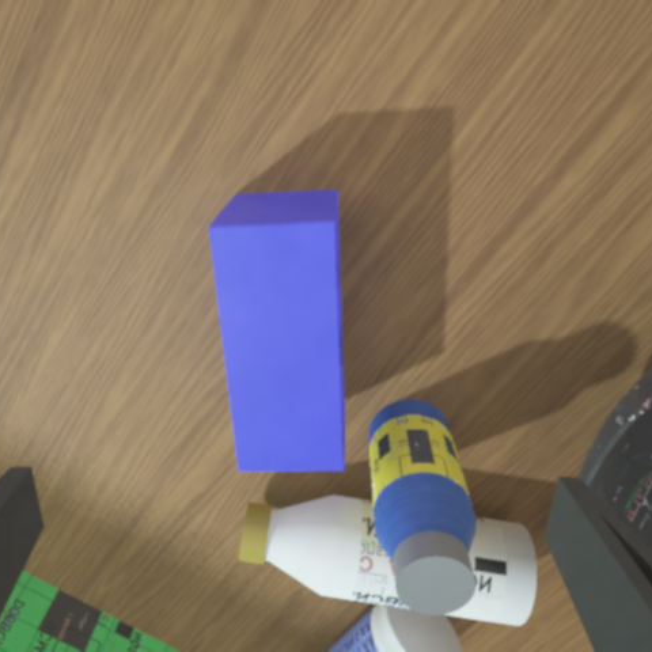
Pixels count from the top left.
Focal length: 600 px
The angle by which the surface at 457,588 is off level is 0 deg.
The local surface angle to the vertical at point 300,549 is 53 deg.
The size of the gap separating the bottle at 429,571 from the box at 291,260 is 1.8 cm.
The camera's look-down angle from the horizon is 66 deg.
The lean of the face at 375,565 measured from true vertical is 62 deg.
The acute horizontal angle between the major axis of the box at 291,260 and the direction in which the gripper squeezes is 86 deg.
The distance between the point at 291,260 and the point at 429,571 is 12.7 cm.
